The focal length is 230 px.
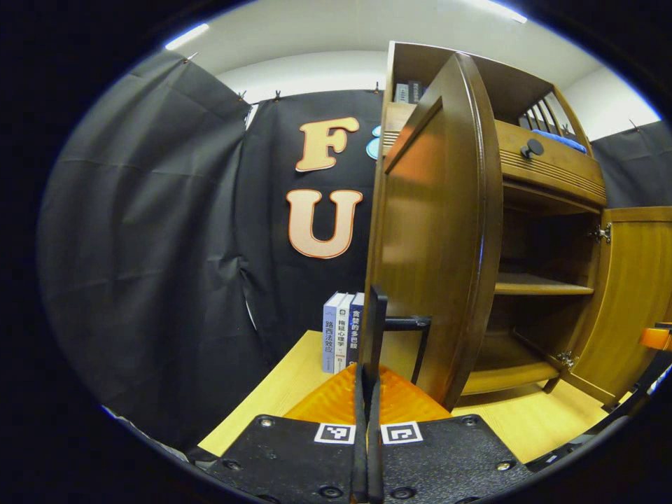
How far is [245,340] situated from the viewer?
900mm

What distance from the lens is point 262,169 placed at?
926 mm

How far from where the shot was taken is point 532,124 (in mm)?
442

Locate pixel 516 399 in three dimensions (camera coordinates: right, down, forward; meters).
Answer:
(0.453, 0.453, 0.314)

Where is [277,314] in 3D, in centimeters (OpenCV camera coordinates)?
(-27.9, 32.7, 98.6)

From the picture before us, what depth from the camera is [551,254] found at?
16.88 inches

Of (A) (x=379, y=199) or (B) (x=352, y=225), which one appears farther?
(B) (x=352, y=225)

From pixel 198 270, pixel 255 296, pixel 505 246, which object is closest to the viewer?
pixel 505 246

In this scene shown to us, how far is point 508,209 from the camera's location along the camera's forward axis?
0.574 metres

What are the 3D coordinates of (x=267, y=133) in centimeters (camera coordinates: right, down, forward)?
(-36.2, -65.4, 92.7)

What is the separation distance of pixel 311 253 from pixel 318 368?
1.694 ft

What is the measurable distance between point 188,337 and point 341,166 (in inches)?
39.59

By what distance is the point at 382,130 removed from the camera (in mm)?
334

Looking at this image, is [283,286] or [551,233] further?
[283,286]

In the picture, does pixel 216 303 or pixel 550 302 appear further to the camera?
pixel 216 303

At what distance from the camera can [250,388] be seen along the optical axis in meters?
0.865

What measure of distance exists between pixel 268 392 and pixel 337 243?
66.1cm

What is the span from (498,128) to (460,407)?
716mm

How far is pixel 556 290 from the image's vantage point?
28.0 centimetres

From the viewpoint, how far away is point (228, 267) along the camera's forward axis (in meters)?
0.881

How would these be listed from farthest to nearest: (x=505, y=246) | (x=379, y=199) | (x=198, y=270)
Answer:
(x=198, y=270) → (x=505, y=246) → (x=379, y=199)

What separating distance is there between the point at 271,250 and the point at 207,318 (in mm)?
436

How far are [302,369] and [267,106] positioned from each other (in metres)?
1.377
